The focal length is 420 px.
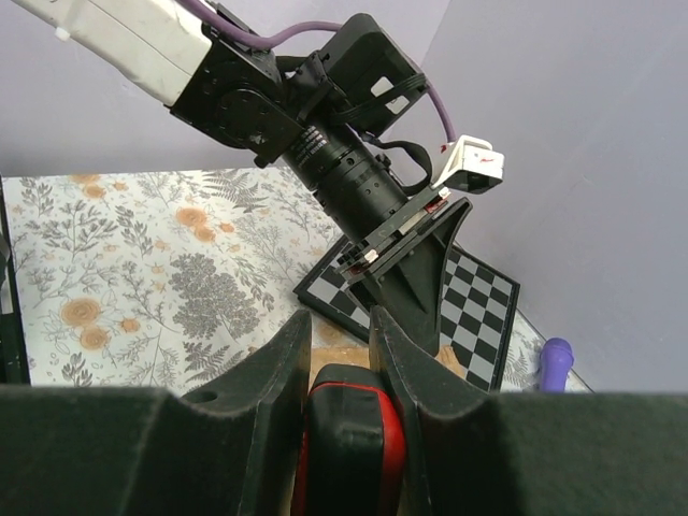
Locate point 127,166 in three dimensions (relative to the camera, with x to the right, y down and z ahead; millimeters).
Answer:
(-366, -163, 707)

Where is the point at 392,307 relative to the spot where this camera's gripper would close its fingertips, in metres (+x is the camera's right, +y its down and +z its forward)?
(0.036, 0.013, 0.150)

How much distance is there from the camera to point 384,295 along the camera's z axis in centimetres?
29.7

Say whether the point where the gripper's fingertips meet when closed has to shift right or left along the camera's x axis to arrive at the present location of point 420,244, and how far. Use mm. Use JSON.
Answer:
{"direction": "right", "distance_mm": 57}

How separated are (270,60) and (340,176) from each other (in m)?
0.090

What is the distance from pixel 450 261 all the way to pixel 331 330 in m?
0.288

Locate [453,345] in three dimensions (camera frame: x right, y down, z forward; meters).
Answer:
(0.158, 0.121, 0.615)

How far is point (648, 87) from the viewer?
0.581 m

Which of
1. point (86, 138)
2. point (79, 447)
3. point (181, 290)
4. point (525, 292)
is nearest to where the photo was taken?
point (79, 447)

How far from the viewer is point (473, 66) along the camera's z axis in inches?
31.07

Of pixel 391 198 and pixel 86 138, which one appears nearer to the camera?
pixel 391 198

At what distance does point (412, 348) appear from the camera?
4.06 inches

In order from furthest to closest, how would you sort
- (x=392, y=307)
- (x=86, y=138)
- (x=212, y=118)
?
1. (x=86, y=138)
2. (x=392, y=307)
3. (x=212, y=118)

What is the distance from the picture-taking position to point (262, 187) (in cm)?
76.5

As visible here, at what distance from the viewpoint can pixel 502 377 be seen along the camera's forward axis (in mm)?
603

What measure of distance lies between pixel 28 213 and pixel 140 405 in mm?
662

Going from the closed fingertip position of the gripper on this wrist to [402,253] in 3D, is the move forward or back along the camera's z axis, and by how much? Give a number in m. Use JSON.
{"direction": "forward", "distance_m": 0.145}

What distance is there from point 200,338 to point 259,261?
160 millimetres

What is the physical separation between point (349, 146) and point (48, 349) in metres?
0.386

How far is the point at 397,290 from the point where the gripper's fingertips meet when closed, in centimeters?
16.0

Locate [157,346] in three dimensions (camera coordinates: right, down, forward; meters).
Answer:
(-0.216, 0.097, 0.485)

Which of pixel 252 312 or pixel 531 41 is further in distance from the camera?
pixel 531 41

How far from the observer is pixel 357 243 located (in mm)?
326

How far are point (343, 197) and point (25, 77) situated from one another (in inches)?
20.29

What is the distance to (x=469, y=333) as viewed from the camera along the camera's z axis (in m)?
0.644

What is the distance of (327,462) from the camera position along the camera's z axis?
0.249 feet

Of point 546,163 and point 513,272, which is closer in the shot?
point 546,163
